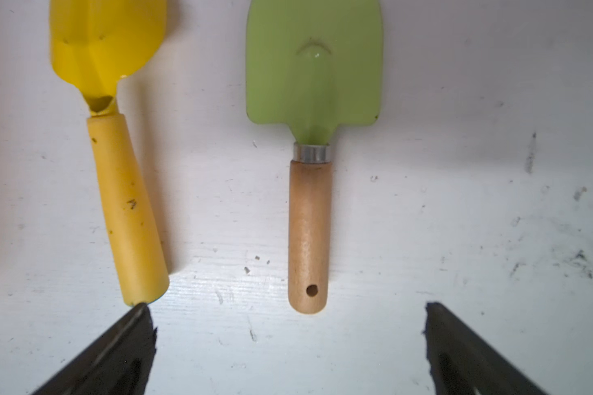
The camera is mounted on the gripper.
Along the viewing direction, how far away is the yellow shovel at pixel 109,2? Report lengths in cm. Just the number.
12.7

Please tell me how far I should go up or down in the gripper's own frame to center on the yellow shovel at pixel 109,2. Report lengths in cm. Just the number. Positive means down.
-9.2

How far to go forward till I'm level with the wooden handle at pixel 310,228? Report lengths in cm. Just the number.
4.9

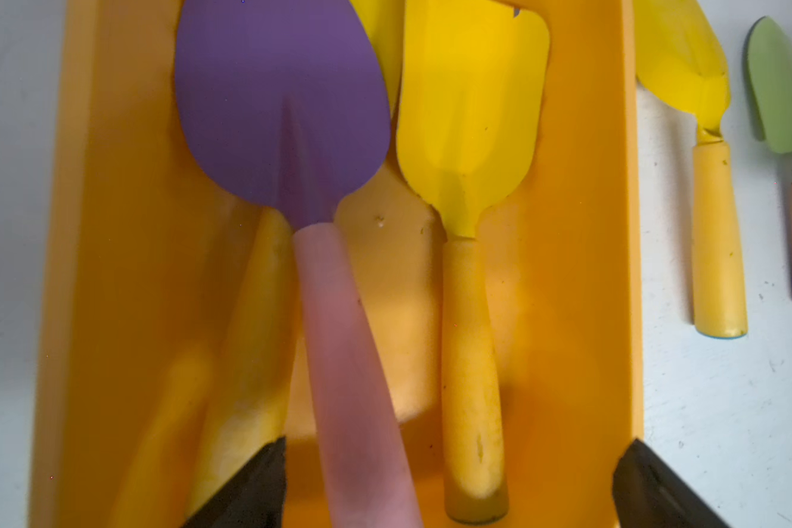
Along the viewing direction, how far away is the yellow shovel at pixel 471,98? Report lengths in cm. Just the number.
17.5

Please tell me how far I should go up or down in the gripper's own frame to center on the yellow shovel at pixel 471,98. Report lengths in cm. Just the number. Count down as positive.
-5.7

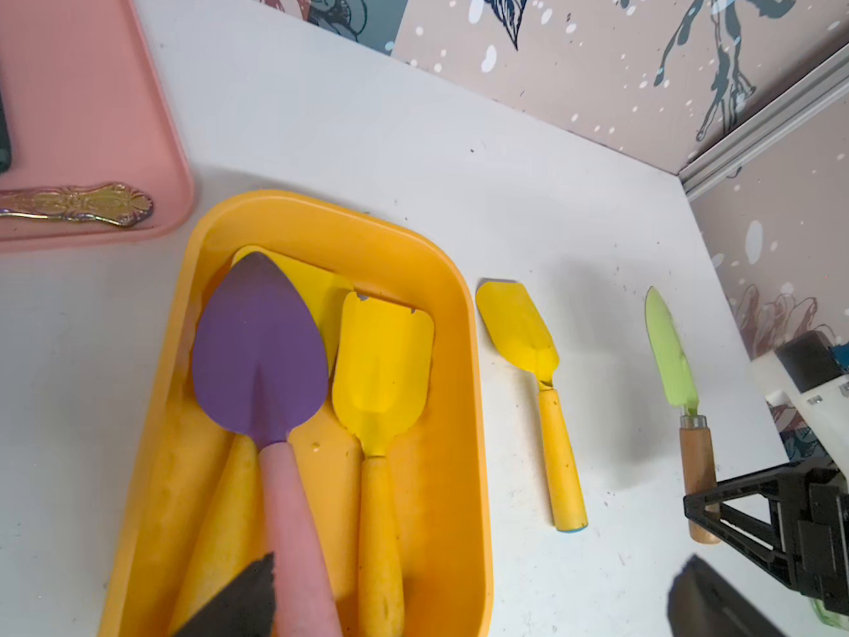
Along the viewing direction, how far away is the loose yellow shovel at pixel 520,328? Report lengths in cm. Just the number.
36.7

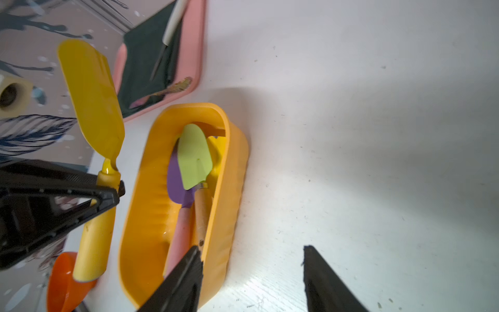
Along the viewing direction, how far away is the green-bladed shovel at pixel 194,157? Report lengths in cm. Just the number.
25.6

